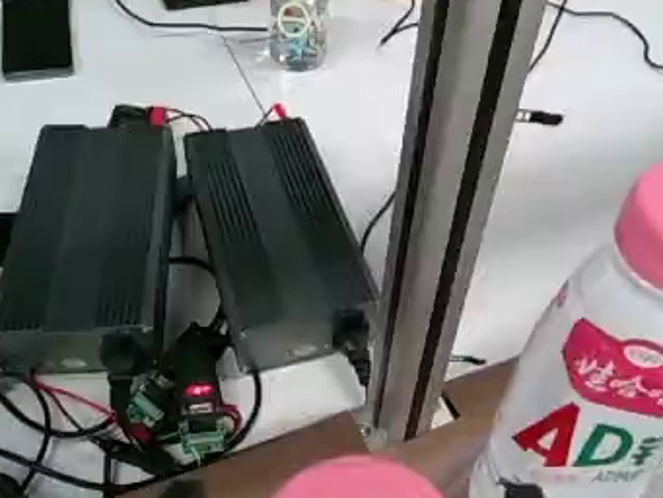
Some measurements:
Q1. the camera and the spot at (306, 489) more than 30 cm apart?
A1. No

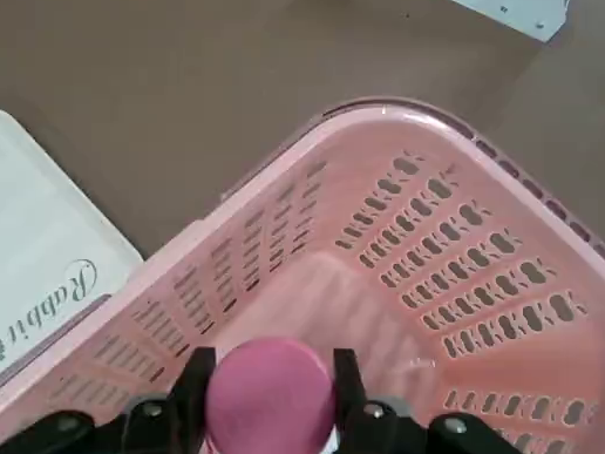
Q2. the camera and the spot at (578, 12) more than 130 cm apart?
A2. No

